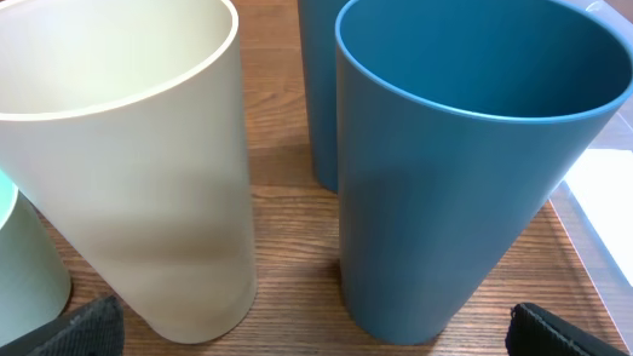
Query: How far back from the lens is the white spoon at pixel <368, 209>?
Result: I can't see the white spoon here.
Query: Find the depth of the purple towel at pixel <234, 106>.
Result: The camera can't see the purple towel from here.
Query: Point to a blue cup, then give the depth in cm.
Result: <476, 138>, 9.8cm
